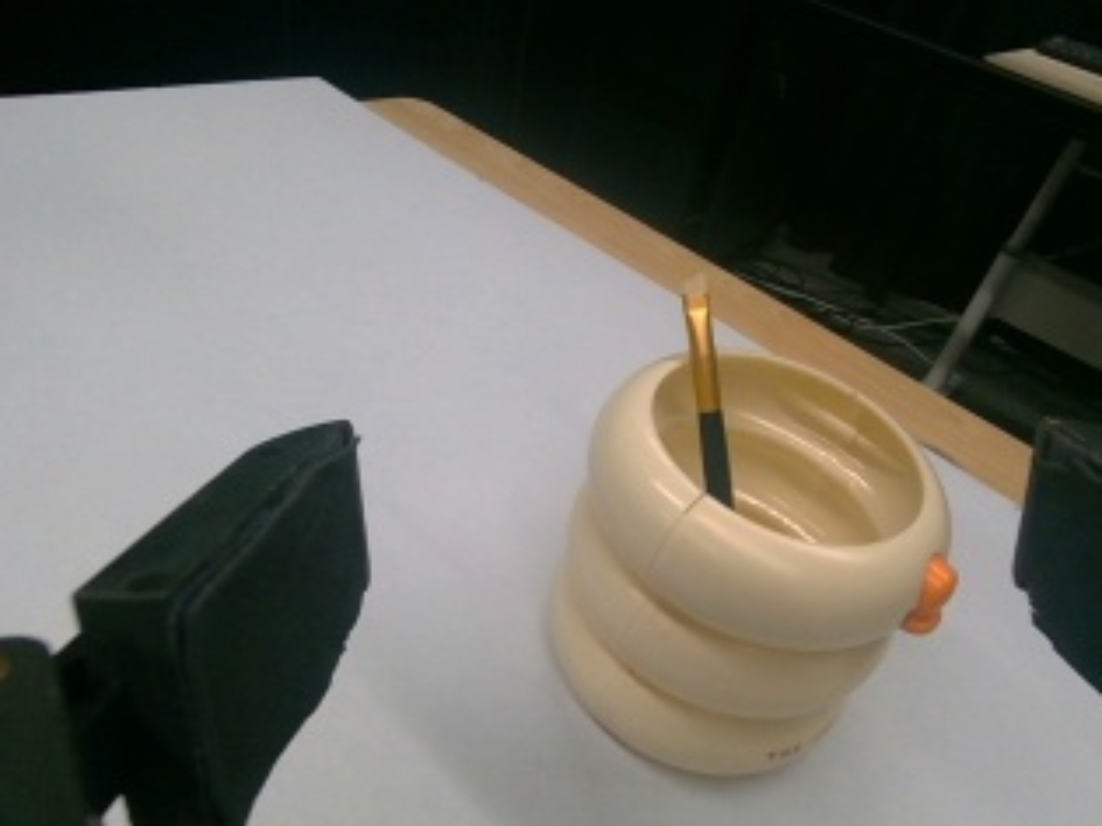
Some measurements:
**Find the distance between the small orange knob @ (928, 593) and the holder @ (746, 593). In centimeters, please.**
approximately 4.8 centimeters

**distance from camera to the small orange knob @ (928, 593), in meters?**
approximately 0.190 meters

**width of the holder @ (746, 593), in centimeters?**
approximately 9.8 centimeters

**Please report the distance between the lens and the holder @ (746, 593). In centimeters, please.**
approximately 18.0 centimeters

